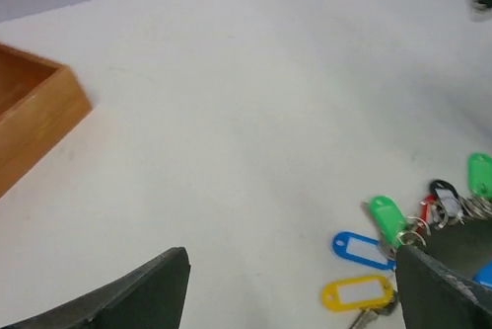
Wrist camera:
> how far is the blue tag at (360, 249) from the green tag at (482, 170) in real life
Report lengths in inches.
It's about 5.1 in.
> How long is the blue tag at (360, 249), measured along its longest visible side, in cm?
Probably 4.1 cm.
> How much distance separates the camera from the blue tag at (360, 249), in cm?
Approximately 28.2 cm.
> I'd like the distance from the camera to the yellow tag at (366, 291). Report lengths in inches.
Roughly 10.3 in.
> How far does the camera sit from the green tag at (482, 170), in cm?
Approximately 31.7 cm.
